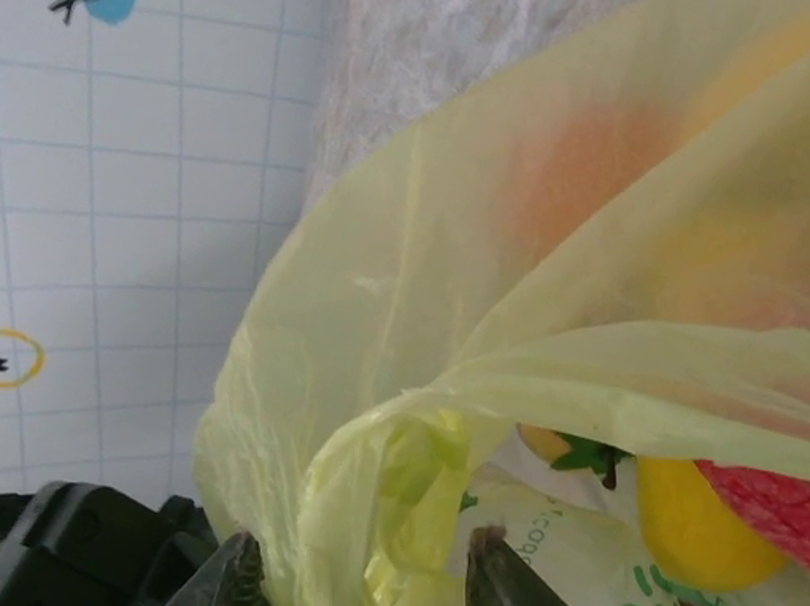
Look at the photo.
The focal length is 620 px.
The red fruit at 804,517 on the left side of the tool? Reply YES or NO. NO
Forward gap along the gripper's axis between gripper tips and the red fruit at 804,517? 0.027m
